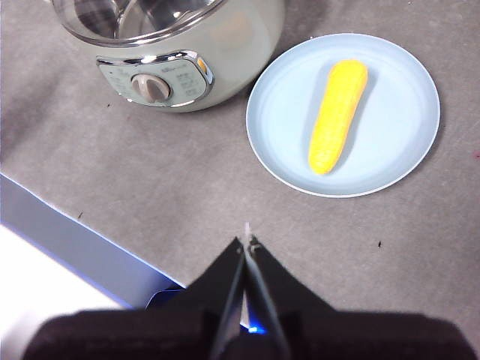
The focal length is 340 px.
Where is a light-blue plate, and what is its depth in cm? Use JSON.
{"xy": [392, 133], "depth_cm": 36.6}
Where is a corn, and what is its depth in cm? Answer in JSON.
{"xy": [349, 74], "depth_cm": 36.2}
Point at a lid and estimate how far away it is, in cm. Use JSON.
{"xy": [103, 22], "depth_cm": 40.0}
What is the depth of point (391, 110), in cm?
37.5
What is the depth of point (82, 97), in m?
0.50
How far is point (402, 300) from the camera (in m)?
0.31
